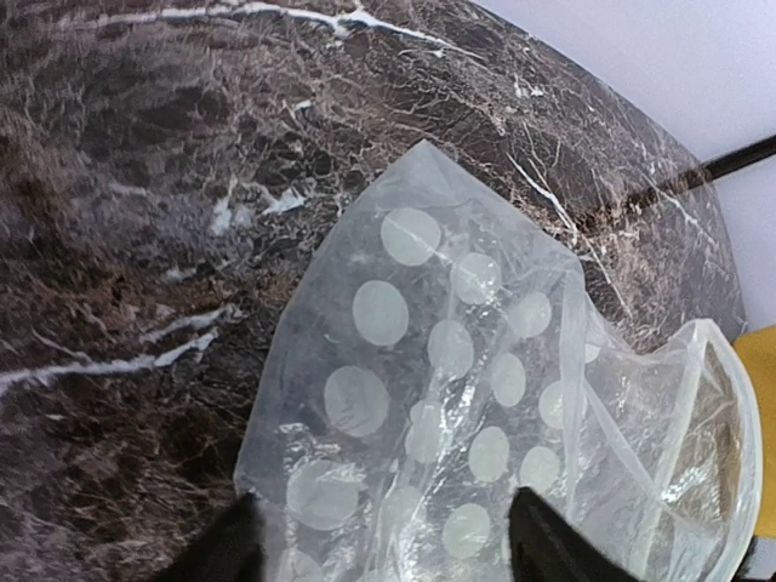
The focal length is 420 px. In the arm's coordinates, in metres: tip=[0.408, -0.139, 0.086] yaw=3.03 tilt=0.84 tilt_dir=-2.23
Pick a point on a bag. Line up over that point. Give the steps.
Bag: pixel (449, 372)
Where the gripper would land: (297, 473)
Offset right in the image ≈ 0.075 m
Offset up in the image ≈ 0.043 m
Image right, in the arm's axes = (cos(yaw), sin(yaw)) = (cos(3.03), sin(3.03)) = (-0.994, 0.111)
Image up, in the arm's axes = (-sin(yaw), cos(yaw)) = (-0.111, -0.994)
Move = offset right × image right + offset up × image up = 0.075 × (-0.994, 0.111) + 0.043 × (-0.111, -0.994) = (-0.079, -0.034) m
Goal = tip + move = (0.408, -0.139) + (-0.079, -0.034) = (0.329, -0.173) m
Distance to move = √((-0.079)² + (-0.034)²) = 0.086 m
Lined up already (within 0.02 m)? 0.086 ≥ 0.02, so no
